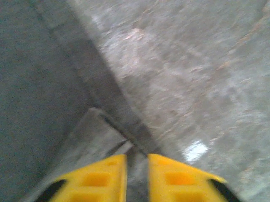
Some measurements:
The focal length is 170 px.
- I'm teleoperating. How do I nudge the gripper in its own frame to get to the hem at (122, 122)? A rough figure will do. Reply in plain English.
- Go 1 cm to the left, 0 cm up and 4 cm forward.
